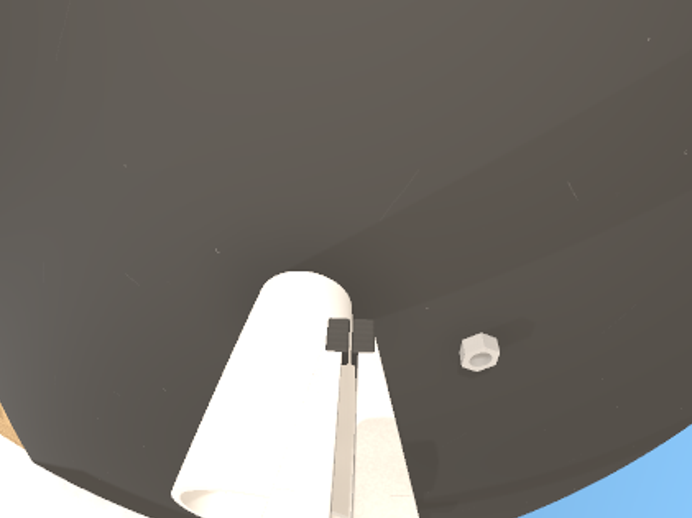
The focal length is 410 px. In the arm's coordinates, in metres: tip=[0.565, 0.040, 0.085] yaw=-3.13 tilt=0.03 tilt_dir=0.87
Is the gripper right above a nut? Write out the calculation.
Nut: at (479, 346)
Going straight down, the gripper lands at: (357, 241)
Gap right in the picture ~ 0.066 m
Gap up in the picture ~ -0.058 m
Picture right, in the arm's axes = (cos(yaw), sin(yaw)) = (cos(-3.13), sin(-3.13)) = (-1.000, -0.012)
Picture up, in the arm's axes = (-sin(yaw), cos(yaw)) = (0.012, -1.000)
Move = gap right * picture right + gap up * picture up = 0.066 * (-1.000, -0.012) + (-0.058) * (0.012, -1.000) = (-0.067, 0.057) m
Goal = tip + move = (0.565, 0.040) + (-0.067, 0.057) = (0.498, 0.097) m
Distance to move = sqrt((-0.067)**2 + 0.057**2) = 0.088 m
Lined up (within 0.02 m)? 0.088 >= 0.02, so no
